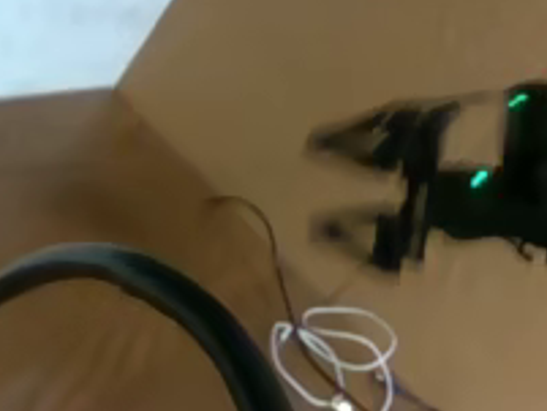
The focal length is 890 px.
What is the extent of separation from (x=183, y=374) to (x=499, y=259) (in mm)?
407

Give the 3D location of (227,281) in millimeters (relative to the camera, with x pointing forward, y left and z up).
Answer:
(1041, 52, -89)

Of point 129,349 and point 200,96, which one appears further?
point 200,96

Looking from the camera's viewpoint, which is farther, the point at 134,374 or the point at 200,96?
the point at 200,96

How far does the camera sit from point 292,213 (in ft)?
3.769

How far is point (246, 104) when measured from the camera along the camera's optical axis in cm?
114.4

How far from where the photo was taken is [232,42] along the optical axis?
113.2 centimetres

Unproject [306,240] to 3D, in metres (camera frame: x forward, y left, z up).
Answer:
(1.149, -0.044, -0.046)

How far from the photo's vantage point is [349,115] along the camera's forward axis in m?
1.081

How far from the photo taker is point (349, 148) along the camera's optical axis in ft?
2.245

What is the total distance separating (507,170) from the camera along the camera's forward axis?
0.679m

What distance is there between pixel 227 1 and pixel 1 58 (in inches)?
11.73

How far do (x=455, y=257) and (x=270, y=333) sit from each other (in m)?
0.243

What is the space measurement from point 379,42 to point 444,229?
40.8 cm

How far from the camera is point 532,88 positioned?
0.699m

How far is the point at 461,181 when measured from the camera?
68.7cm

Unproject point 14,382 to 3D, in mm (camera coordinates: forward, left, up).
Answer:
(730, 207, -143)

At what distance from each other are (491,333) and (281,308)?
0.257 meters

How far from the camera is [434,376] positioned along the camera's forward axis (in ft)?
3.646

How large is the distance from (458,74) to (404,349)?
35.5 centimetres
